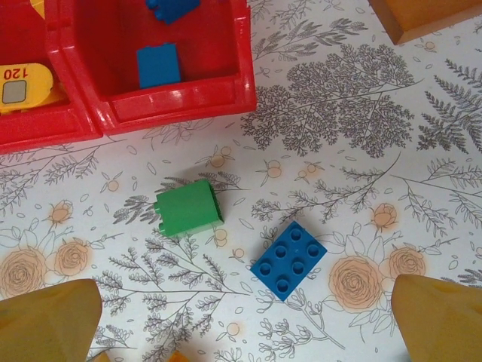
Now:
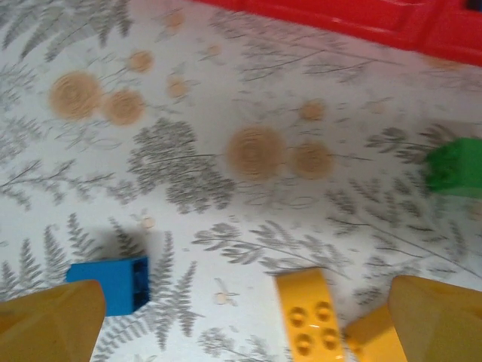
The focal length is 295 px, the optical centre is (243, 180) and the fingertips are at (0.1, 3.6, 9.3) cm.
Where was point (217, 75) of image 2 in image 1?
out of view
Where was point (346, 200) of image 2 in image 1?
[111, 279]
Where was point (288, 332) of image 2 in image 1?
out of view
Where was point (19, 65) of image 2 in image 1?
out of view
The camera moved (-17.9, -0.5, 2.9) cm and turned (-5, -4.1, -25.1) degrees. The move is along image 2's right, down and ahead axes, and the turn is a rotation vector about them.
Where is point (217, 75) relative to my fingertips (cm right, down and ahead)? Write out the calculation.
In image 1: out of view, so can't triangulate
Depth ≈ 22.7 cm
Right of the camera = (x - centre x) × depth / focal length = (217 - 243) × 22.7 / 295 = -2.0 cm
Down from the camera = (y - centre y) × depth / focal length = (75 - 180) × 22.7 / 295 = -8.1 cm
From the fingertips = (right, down, depth) - fingertips = (-2.0, -8.1, 22.7) - (0.1, 3.6, 9.3) = (-2.1, -11.7, 13.4) cm
Between the fingers? no
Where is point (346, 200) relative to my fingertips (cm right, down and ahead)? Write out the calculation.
In image 1: (111, 279)
Lens distortion: small
With the camera's turn undone = (111, 279) rotated by (5, 4.1, 25.1) degrees = (115, 192)
Shift in x = 115 - 346 = -231 px
Pixels from centre = 115 - 243 = -128 px
Depth = (focal length × move right - pixels from centre × move ahead) / shift = (295 × (-17.9) - (-128) × 2.9) / (-231) = (-5280.5 - (-371.2)) / (-231) = -4909.3 / (-231) = 21.3 cm
Right of the camera = (x - centre x) × depth / focal length = (346 - 243) × 21.3 / 295 = 7.4 cm
Down from the camera = (y - centre y) × depth / focal length = (200 - 180) × 21.3 / 295 = 1.4 cm
From the fingertips = (right, down, depth) - fingertips = (7.4, 1.4, 21.3) - (0.1, 3.6, 9.3) = (7.3, -2.2, 12.0) cm
Between the fingers? no
